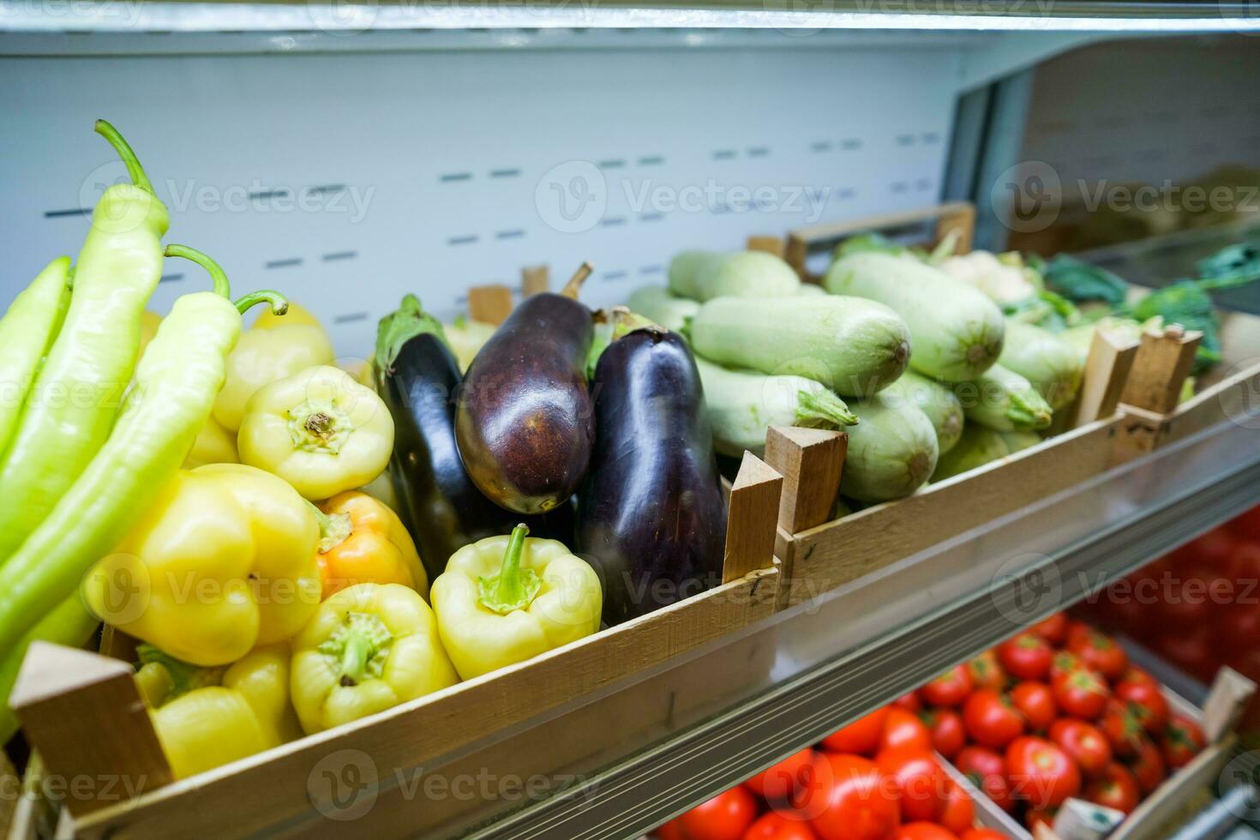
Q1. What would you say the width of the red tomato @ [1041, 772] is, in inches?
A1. approximately 2.1 inches

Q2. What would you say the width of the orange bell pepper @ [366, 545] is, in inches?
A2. approximately 2.8 inches

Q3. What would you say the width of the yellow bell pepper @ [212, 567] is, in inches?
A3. approximately 3.2 inches

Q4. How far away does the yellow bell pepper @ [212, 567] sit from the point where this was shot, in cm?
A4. approximately 40.1 centimetres

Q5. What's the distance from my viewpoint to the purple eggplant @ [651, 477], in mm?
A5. approximately 501 millimetres

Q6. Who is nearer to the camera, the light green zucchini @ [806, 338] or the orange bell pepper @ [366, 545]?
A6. the orange bell pepper

